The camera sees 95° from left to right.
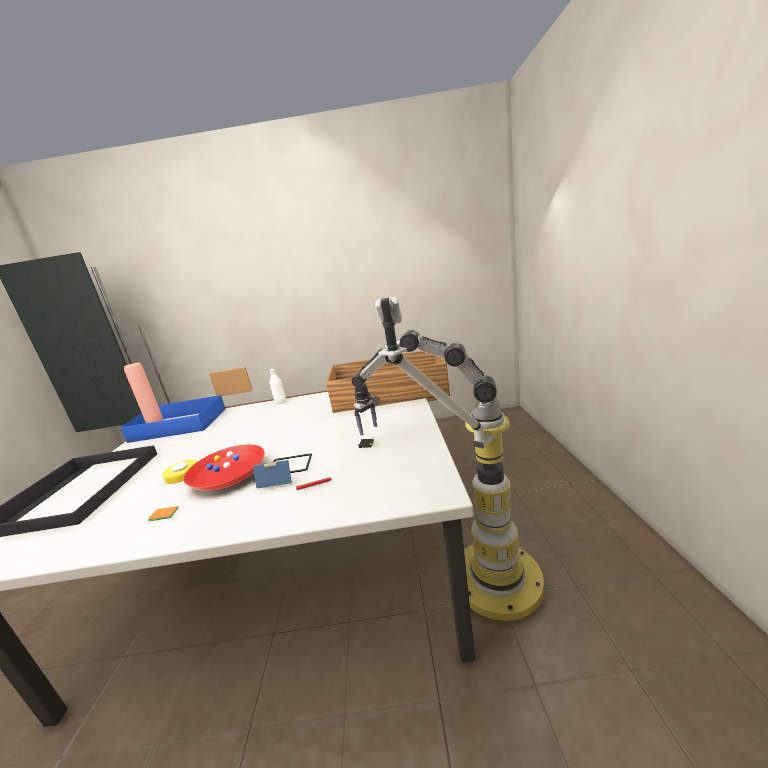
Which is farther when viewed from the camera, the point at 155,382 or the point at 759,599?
the point at 155,382

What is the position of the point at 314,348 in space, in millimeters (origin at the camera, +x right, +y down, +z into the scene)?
(-645, -329, 3249)

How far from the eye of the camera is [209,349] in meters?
3.211

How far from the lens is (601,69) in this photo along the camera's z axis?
1719 mm

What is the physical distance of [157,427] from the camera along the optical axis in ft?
6.878

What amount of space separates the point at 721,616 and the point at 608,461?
2.916ft

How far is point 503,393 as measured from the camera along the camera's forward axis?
11.402 ft

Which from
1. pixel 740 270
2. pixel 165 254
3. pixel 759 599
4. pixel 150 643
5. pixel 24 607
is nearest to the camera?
pixel 740 270

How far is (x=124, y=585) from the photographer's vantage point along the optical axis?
2.084 metres

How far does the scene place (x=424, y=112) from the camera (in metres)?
2.695

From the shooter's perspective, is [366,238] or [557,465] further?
[366,238]

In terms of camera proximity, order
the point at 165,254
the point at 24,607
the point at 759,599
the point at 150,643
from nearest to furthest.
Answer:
the point at 759,599
the point at 150,643
the point at 24,607
the point at 165,254

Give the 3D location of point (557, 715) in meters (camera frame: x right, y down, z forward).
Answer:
(0.601, 1.148, 1.212)

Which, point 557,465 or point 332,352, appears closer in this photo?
point 557,465

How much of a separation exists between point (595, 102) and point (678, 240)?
0.928 m

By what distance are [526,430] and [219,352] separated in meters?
2.847

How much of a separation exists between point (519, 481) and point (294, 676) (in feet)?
5.618

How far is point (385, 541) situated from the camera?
2.091 meters

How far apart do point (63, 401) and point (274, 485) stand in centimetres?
250.1

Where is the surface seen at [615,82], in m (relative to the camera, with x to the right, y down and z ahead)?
(1.087, -1.416, 1.645)

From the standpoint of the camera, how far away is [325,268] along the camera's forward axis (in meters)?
3.028

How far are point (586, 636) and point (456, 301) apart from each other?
2.490 metres

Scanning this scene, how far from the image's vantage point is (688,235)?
140.0cm
